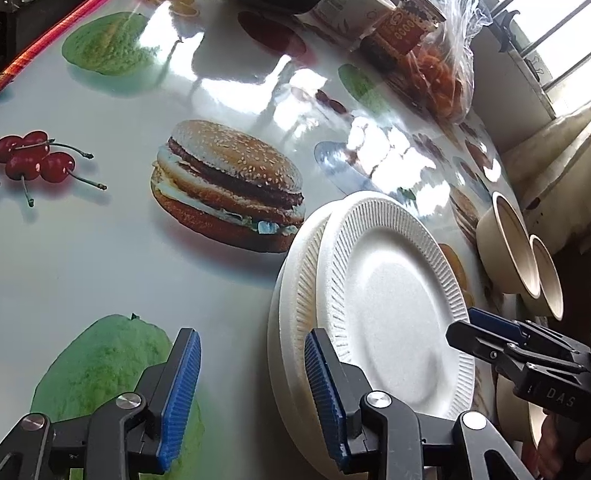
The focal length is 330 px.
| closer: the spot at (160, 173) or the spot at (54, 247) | The spot at (54, 247). |
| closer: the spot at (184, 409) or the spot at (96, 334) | The spot at (184, 409). |
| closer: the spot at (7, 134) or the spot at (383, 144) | The spot at (7, 134). |
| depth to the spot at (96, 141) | 5.6 inches. |
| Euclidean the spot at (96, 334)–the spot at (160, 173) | 3.5 inches. |
